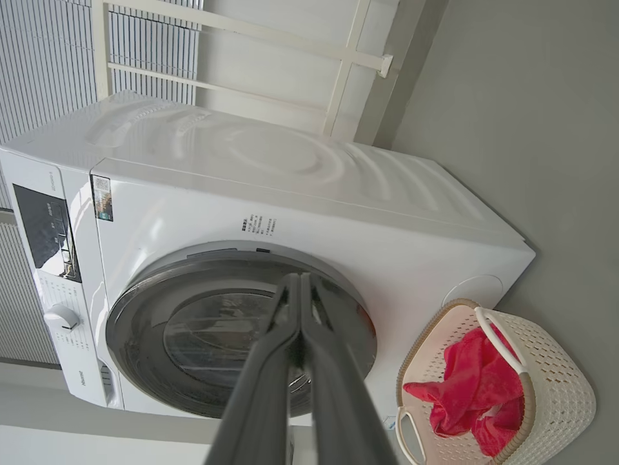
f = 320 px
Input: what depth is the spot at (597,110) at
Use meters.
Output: Around 0.466 metres.
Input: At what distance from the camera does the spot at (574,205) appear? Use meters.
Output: Around 0.485 metres.
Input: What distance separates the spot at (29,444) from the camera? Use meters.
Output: Around 1.485 metres.
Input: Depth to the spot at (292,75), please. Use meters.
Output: Around 1.117 metres.
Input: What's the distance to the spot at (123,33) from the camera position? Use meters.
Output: Around 1.005 metres.
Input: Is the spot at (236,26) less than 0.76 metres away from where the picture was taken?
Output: No.
